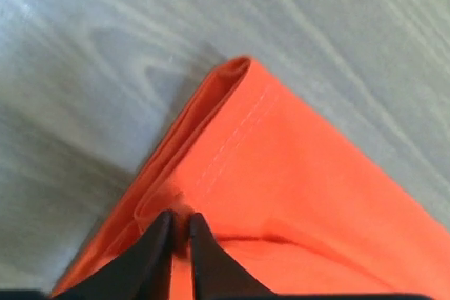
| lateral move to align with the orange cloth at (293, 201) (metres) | 0.05 to the right |
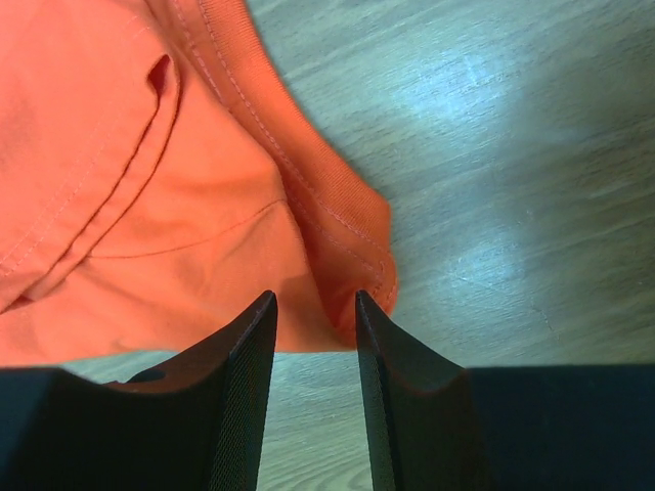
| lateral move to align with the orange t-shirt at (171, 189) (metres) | 0.06 to the left |
